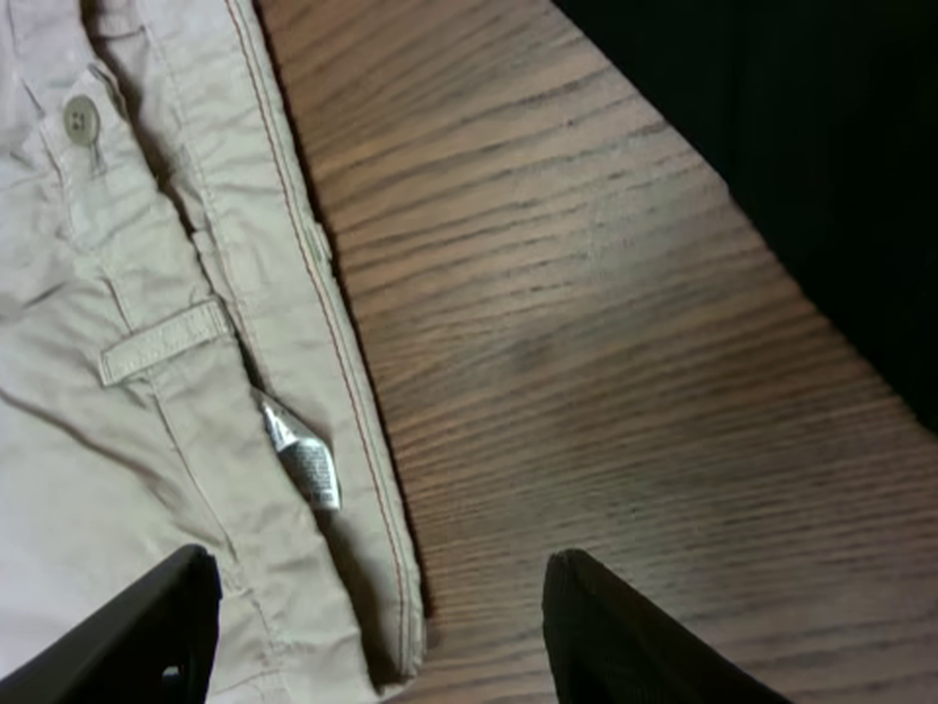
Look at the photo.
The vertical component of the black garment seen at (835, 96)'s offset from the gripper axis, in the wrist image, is 6.4 centimeters up.
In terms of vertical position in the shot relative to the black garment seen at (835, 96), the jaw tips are further down.
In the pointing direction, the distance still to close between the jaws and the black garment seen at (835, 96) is 8.0 centimeters.
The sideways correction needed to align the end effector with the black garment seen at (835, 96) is 10.2 centimeters right.
